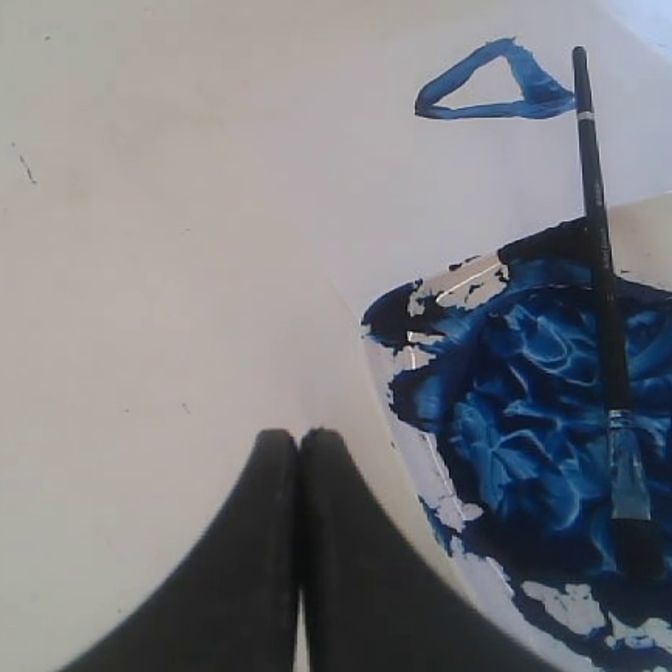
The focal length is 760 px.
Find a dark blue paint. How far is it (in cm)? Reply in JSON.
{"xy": [508, 398], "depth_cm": 38.3}
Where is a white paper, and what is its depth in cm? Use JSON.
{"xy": [394, 194], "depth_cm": 47.4}
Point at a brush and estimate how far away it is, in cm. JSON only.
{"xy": [638, 548], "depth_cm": 34.0}
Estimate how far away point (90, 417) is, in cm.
38.9
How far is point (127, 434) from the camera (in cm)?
38.3
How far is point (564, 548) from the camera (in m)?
0.340
